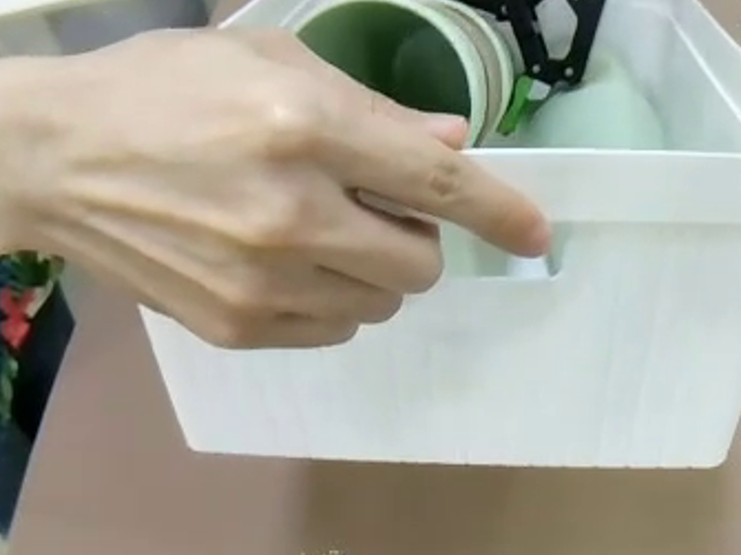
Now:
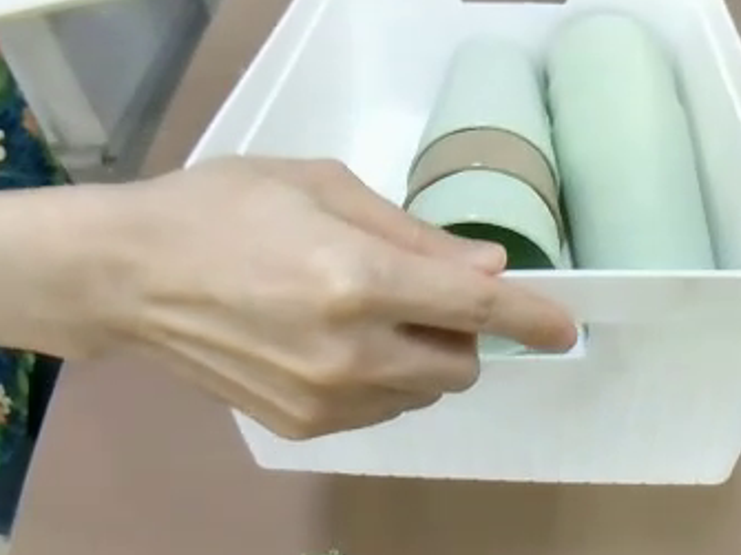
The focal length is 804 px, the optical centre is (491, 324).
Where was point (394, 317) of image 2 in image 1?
moved
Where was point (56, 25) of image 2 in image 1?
[55, 25]
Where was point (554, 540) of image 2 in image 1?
[553, 541]
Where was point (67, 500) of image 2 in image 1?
[66, 501]
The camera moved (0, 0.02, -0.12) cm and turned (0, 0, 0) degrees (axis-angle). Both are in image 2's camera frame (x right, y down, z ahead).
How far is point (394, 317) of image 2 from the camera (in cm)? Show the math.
Match in image 1: it moved, so can't triangulate
Depth by eye ≈ 23.2 cm
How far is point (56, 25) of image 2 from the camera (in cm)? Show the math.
Match in image 1: (55, 25)
Lens distortion: too large to triangulate
Depth by eye ≈ 174.2 cm
